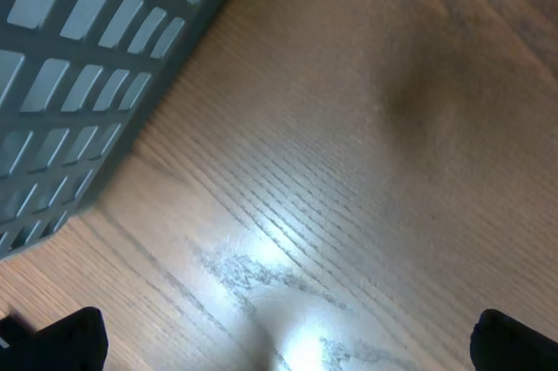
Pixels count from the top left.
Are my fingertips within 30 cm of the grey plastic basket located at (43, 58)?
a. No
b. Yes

b

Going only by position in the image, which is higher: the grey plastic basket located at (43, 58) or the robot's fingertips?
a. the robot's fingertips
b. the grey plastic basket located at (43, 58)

b

